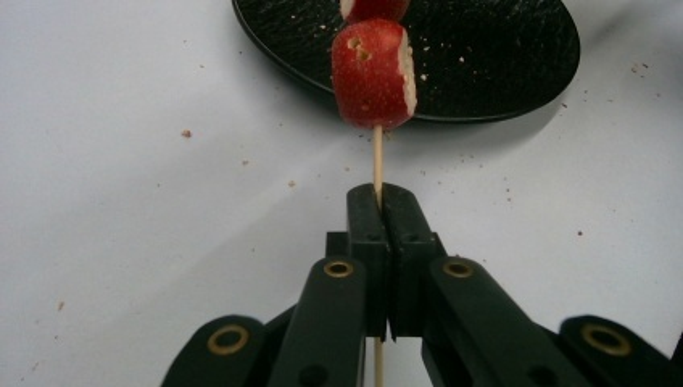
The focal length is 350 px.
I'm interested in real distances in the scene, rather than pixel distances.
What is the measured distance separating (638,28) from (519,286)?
10.11 inches

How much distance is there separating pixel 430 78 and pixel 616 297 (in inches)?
5.21

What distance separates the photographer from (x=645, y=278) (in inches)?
5.98

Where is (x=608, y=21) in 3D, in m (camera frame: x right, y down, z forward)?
(0.204, -0.132, 0.266)

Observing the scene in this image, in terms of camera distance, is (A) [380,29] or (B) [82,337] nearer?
(A) [380,29]

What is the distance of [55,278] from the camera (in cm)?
12.4

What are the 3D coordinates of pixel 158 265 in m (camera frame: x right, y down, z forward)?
(-0.069, 0.027, 0.131)

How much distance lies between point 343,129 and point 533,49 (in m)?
0.130

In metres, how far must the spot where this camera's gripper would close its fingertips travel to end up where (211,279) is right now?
0.065

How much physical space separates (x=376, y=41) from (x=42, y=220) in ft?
0.472

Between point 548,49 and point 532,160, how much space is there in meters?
0.076

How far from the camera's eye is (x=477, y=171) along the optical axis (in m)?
0.173

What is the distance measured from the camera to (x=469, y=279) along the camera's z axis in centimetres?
6.6

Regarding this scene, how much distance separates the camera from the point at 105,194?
0.470 feet

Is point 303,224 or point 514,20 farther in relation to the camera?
point 514,20

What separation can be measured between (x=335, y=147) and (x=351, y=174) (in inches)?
0.68

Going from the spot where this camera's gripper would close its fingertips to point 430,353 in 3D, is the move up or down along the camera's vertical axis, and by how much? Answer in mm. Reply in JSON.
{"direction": "down", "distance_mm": 26}

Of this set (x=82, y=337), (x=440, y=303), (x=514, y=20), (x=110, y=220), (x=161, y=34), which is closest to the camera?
(x=440, y=303)

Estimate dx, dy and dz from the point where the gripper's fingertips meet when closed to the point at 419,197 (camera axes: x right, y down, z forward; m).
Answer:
(0.026, -0.006, 0.047)

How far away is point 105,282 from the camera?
12.6cm

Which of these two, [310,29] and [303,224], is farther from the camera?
[310,29]

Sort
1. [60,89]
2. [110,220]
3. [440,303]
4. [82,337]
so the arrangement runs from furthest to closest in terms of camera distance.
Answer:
[60,89] → [110,220] → [82,337] → [440,303]

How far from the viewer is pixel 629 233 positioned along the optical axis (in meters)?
0.164

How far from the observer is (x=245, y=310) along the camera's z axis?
0.414 feet

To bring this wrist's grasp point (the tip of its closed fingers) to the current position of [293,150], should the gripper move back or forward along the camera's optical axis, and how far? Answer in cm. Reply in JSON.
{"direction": "forward", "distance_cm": 5.3}

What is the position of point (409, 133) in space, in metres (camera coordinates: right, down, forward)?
(0.035, -0.031, 0.181)

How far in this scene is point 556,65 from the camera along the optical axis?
0.637 ft
